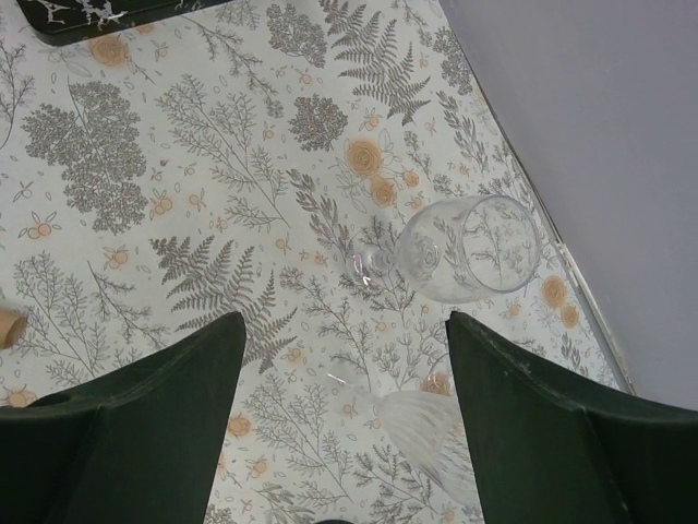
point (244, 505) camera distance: 0.391 m
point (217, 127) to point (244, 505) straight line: 0.352 m
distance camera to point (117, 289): 0.364 m
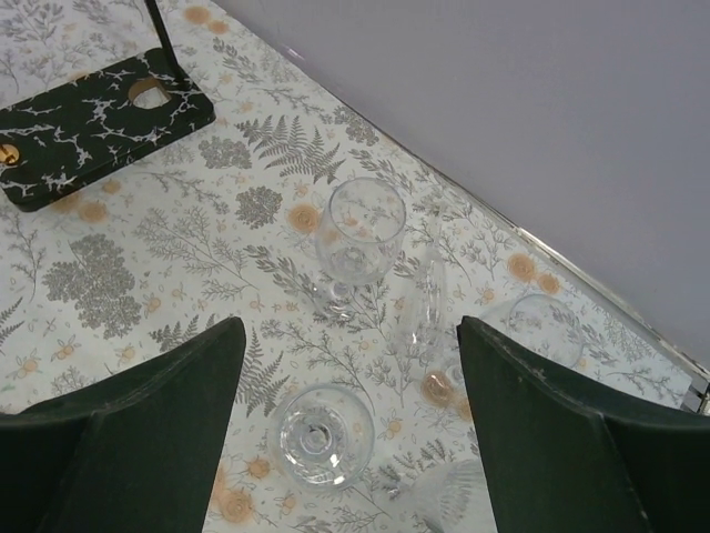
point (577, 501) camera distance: 0.071 m
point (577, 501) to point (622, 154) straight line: 0.468 m
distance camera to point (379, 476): 0.450 m
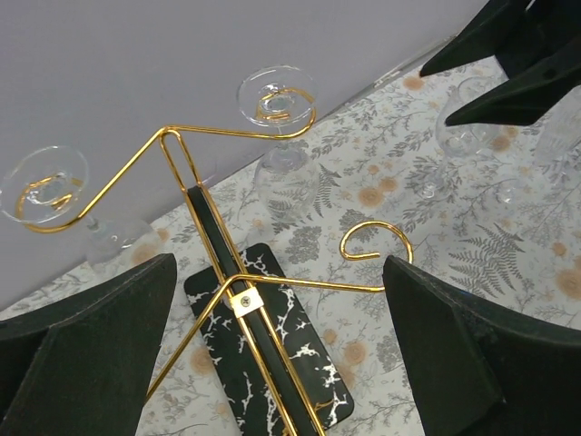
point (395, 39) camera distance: 0.677 m
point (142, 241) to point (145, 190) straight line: 0.085 m
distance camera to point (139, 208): 0.574 m
